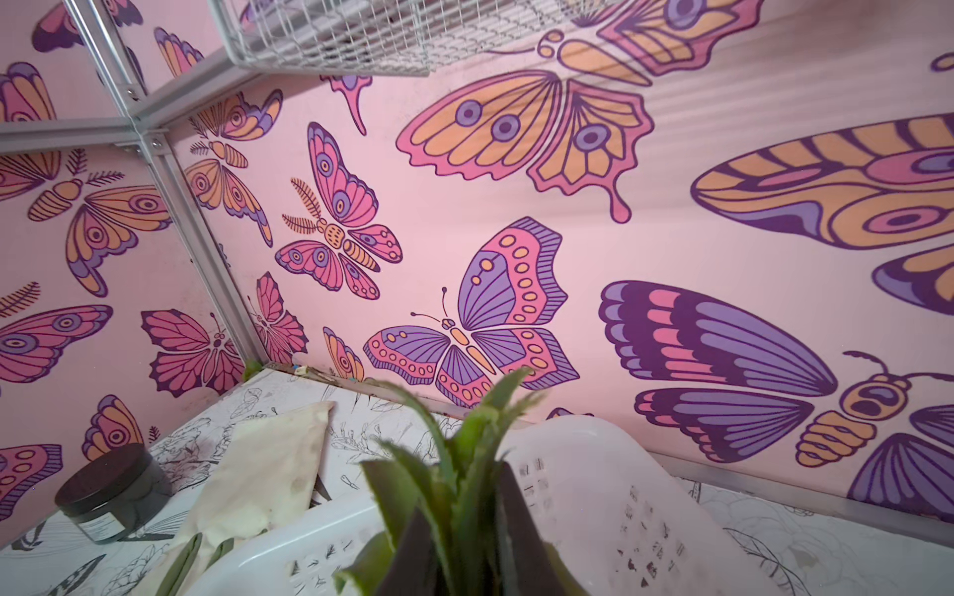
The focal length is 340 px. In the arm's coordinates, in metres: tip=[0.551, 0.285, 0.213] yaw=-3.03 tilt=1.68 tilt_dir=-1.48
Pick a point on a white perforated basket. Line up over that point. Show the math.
White perforated basket: at (637, 541)
Going straight down, the gripper lands at: (470, 483)
Offset right in the image ≈ 0.073 m
Offset up in the image ≈ 0.062 m (as if seen from straight overhead; perspective puts the point's pixel below the landing spot)
Image right, in the arm's axes = (cos(yaw), sin(yaw)) = (cos(-3.03), sin(-3.03)) = (-0.994, -0.111)
Image up, in the arm's axes = (-sin(yaw), cos(yaw)) = (0.111, -0.994)
Move = offset right × image right + offset up × image up = 0.073 × (-0.994, -0.111) + 0.062 × (0.111, -0.994) = (-0.066, -0.070) m
Goal = tip + move = (0.551, 0.285) + (-0.066, -0.070) = (0.485, 0.215) m
Distance to move = √((-0.066)² + (-0.070)²) = 0.096 m
Lined up already (within 0.02 m)? 0.096 ≥ 0.02, so no
